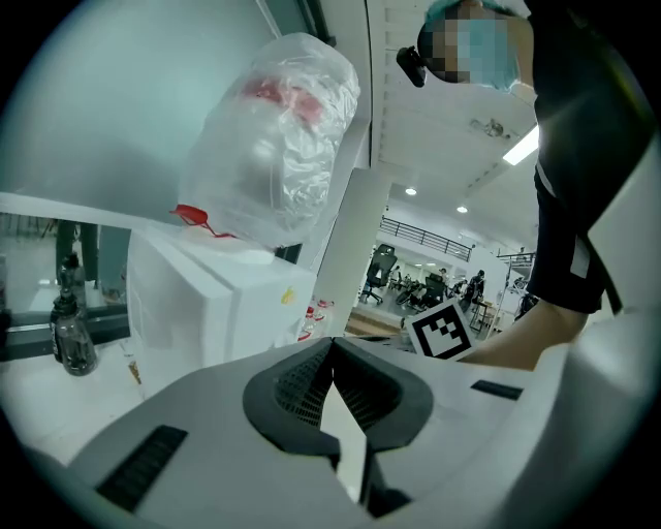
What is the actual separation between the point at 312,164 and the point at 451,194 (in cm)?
422.4

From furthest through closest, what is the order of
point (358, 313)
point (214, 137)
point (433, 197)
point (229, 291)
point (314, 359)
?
point (433, 197), point (358, 313), point (214, 137), point (229, 291), point (314, 359)

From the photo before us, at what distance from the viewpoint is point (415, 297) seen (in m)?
3.892

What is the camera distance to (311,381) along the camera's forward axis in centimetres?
7.9

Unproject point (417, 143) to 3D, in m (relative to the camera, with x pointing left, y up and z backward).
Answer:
(-1.446, 1.988, -2.019)

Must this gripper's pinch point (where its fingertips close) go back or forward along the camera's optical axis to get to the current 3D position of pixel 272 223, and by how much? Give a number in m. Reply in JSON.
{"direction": "forward", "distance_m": 0.112}

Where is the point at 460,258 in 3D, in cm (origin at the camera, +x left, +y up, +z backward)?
(-440.8, 12.8, -443.2)

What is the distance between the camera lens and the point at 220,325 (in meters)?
0.116

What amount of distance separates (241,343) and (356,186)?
5.796 ft

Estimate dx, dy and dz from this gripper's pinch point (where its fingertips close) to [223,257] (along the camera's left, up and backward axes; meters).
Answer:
(0.148, 0.060, -0.071)

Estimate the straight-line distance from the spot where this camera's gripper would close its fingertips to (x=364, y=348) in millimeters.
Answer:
26

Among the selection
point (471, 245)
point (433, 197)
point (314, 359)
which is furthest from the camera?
point (471, 245)

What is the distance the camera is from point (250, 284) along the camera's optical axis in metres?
0.149

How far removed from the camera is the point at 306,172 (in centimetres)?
20.6

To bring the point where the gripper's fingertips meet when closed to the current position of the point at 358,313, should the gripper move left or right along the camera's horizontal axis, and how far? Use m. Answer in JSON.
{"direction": "right", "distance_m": 0.461}

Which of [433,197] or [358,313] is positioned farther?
[433,197]

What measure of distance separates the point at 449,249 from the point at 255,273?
6.004m

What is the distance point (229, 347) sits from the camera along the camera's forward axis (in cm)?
13.1

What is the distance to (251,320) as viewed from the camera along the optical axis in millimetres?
160

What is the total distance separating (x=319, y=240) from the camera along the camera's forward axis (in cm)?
162.9

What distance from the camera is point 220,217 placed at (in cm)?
19.7

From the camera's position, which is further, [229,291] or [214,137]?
[214,137]

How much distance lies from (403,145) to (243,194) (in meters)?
3.132

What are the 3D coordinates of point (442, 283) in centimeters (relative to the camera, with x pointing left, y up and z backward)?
(-292.6, -55.2, -356.1)

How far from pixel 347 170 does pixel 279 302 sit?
1800mm

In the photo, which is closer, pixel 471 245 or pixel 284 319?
pixel 284 319

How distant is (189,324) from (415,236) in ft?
18.444
